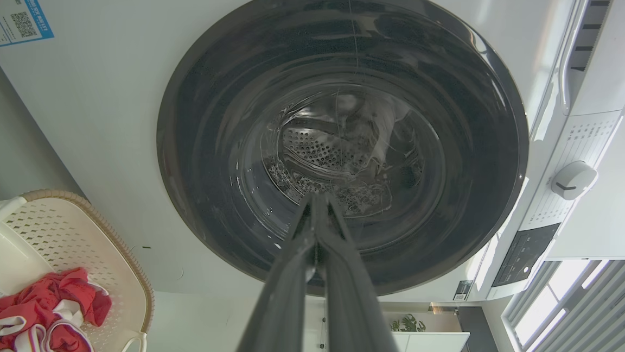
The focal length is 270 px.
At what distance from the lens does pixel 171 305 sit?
751 mm

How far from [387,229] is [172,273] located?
486mm

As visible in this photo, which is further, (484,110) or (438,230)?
(438,230)

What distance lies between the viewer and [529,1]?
10.20 inches

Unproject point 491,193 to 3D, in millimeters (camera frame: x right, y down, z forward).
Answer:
(243, 23, 353)

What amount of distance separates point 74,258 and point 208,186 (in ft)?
0.85

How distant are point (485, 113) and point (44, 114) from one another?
2.027 ft

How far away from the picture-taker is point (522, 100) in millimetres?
311

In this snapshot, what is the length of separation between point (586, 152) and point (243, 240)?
1.795ft

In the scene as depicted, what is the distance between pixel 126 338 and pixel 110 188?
25.7cm

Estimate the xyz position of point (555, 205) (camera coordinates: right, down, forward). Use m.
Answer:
(0.394, 0.046, 0.411)

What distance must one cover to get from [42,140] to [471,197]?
26.52 inches

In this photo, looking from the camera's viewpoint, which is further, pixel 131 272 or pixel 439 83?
pixel 131 272

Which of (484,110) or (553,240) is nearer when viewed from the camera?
(484,110)

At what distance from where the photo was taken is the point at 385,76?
31.6 cm

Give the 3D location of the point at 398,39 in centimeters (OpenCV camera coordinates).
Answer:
(9.0, -14.2, 28.3)

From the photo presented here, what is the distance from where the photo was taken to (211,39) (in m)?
0.30

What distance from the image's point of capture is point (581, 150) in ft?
1.17

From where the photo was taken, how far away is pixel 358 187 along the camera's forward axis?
45.6 centimetres

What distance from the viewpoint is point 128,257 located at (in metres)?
0.45

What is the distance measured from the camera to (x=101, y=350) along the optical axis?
388mm
